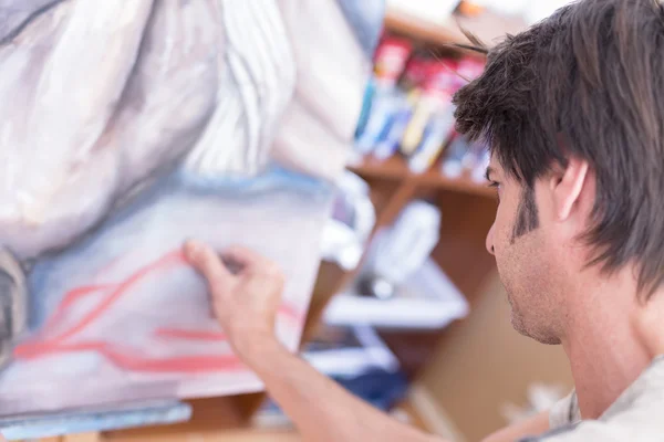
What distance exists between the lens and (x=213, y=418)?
1.53 meters

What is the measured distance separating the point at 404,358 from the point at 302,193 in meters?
1.24

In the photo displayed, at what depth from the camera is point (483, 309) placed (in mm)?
2018

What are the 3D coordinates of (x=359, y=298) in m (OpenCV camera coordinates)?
(0.08, 0.22, 1.61)

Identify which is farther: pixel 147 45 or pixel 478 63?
pixel 478 63

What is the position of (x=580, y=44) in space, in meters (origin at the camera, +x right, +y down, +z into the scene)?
(0.29, -0.21, 0.69)

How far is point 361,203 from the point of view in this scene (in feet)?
4.59

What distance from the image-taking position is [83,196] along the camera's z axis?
79 cm

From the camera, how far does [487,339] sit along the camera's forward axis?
2.00 metres

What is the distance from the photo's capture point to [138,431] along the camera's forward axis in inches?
56.0

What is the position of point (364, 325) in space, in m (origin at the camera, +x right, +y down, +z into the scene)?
(0.11, 0.36, 1.98)

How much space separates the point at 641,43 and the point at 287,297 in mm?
691

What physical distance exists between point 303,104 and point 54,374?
0.56m

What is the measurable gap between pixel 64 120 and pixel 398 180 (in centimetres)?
83

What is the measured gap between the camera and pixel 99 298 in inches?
33.9

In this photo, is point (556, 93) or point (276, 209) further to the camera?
point (276, 209)

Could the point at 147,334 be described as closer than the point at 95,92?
No

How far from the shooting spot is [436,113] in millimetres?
1331

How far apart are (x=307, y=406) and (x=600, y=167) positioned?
0.56 meters

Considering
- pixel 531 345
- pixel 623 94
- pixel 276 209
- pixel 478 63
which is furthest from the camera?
pixel 531 345

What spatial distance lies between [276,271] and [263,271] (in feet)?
0.09

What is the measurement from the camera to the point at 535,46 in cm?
74

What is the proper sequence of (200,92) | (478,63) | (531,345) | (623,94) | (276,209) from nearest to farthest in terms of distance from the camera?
1. (623,94)
2. (200,92)
3. (276,209)
4. (478,63)
5. (531,345)
